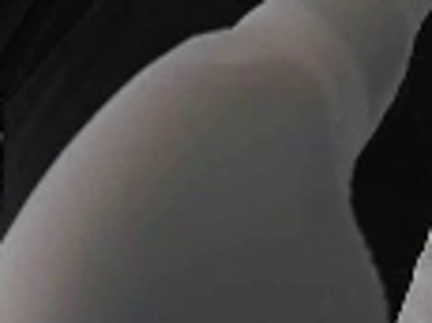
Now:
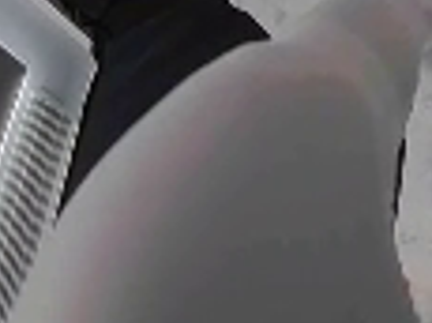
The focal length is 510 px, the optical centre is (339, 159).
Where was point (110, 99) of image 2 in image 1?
[22, 151]
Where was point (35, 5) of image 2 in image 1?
out of view
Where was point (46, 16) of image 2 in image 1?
out of view
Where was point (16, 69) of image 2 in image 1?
out of view
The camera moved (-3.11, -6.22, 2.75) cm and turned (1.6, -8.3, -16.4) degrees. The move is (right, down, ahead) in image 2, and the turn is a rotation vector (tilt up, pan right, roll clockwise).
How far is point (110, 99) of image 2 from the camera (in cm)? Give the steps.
Same point in image 1: (22, 151)
Lens distortion: too large to triangulate
Depth by eye ≈ 147.4 cm
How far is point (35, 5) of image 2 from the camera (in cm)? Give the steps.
Same point in image 1: out of view, so can't triangulate
Depth by eye ≈ 153.6 cm
